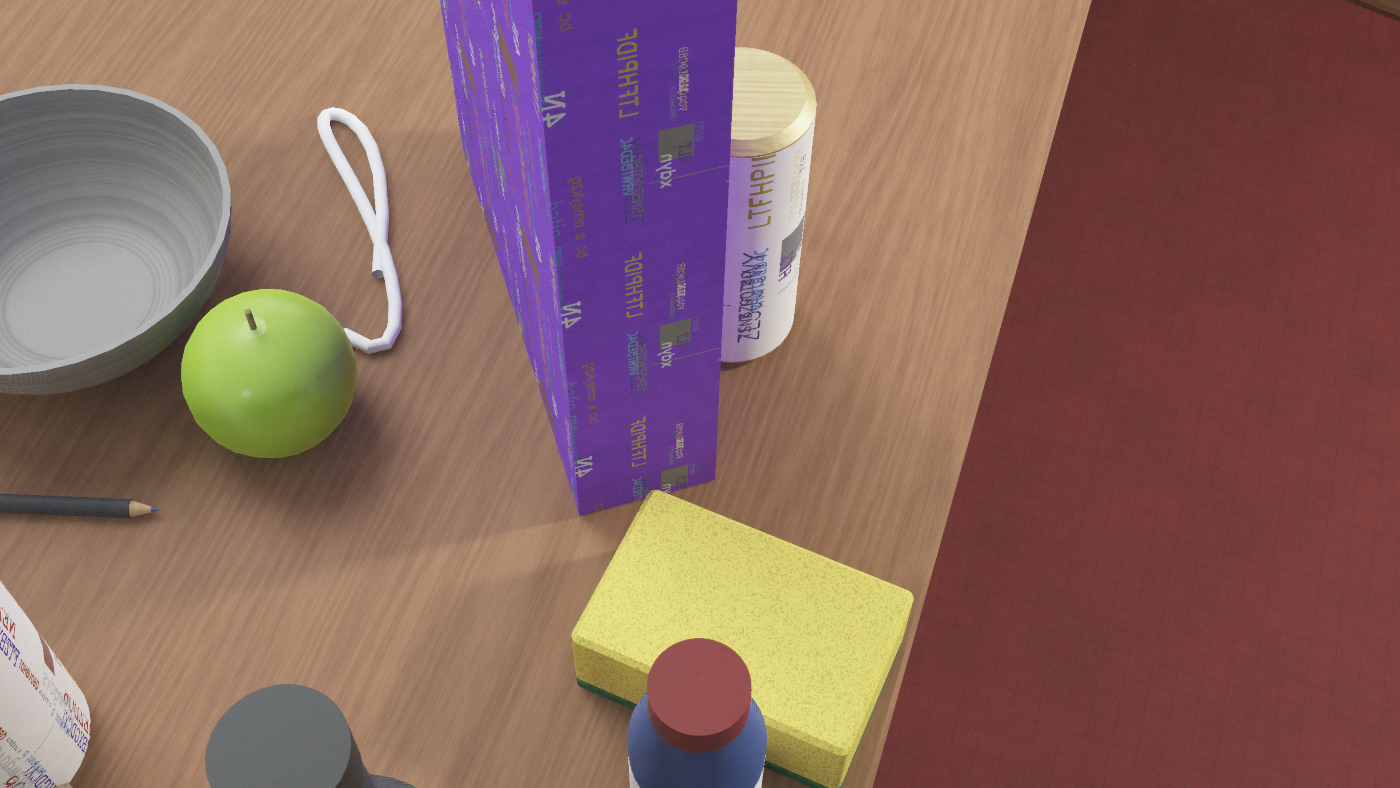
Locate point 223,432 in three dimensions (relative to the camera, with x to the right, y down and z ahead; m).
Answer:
(-0.179, 0.014, 0.614)

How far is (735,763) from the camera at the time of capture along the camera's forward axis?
48.1cm

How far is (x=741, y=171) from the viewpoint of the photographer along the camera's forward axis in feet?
1.886

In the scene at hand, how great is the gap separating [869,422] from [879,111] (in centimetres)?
17.2

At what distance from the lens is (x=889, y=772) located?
1304 mm

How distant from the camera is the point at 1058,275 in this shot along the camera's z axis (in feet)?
5.201

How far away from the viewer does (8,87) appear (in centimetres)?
75.8

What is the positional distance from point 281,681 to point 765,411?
0.707 ft

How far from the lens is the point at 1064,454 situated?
4.829 ft

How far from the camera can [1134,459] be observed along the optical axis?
1.470 metres

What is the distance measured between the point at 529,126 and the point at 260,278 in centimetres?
25.7

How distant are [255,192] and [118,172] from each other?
0.058 m

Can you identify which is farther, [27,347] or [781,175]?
[27,347]

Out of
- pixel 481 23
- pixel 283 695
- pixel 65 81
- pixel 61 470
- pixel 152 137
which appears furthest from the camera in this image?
pixel 65 81

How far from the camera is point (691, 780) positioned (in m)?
0.480

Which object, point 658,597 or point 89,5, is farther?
point 89,5

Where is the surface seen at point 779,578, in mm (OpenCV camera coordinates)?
(28, 65, 577)
